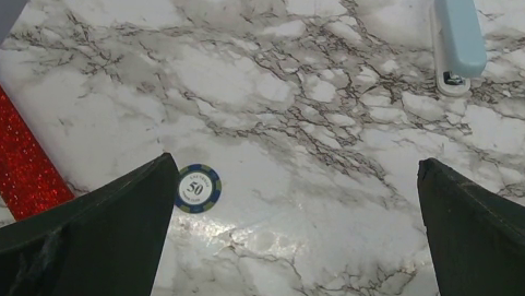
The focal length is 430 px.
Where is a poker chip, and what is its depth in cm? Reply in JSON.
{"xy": [198, 194], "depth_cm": 34.1}
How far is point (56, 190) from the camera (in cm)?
30.9
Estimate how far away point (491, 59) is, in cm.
41.0
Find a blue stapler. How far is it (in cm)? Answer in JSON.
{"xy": [457, 38], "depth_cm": 36.1}
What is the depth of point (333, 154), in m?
0.36
